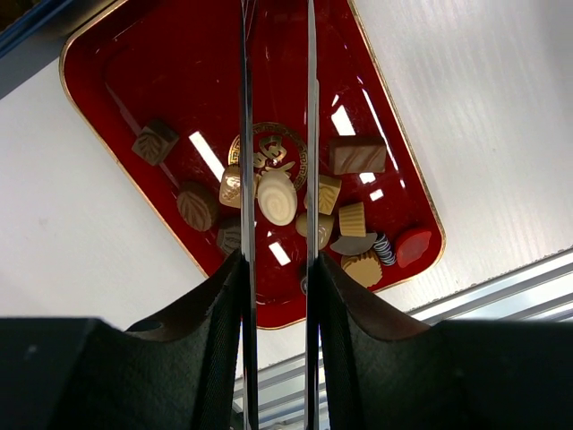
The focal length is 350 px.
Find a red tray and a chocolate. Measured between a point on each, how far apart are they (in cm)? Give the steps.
Red tray: pixel (149, 60), depth ≈ 21.3 cm
Chocolate: pixel (354, 154), depth ≈ 21.9 cm
Offset across the image ≈ 13.8 cm
Depth offset = 21.9 − 21.3 = 0.6 cm
Distance = √(offset across the image² + depth offset²) = √(13.8² + 0.6²) = 13.8 cm
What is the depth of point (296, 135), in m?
0.23
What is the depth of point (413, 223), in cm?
25.2
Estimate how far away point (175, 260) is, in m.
0.28
